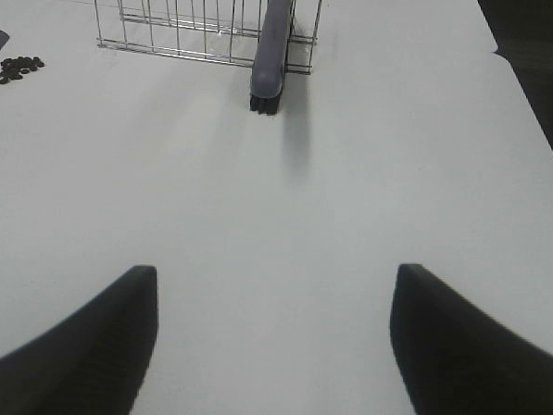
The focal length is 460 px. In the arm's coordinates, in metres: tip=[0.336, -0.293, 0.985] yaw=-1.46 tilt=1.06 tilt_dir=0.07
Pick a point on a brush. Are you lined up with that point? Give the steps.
Brush: pixel (272, 44)
Where the gripper would land if lowered straight down: below the picture
Gap right in the picture ~ 0.016 m
Gap up in the picture ~ 0.349 m
Picture right, in the arm's axes = (cos(yaw), sin(yaw)) = (cos(-1.46), sin(-1.46)) = (0.111, -0.994)
Picture up, in the arm's axes = (-sin(yaw), cos(yaw)) = (0.994, 0.111)
Move = gap right * picture right + gap up * picture up = 0.016 * (0.111, -0.994) + 0.349 * (0.994, 0.111) = (0.349, 0.023) m
Target = tip + move = (0.336, -0.293) + (0.349, 0.023) = (0.685, -0.270) m
Distance to move = sqrt(0.349**2 + 0.023**2) = 0.350 m
Lined up (within 0.02 m)? 0.350 >= 0.02, so no
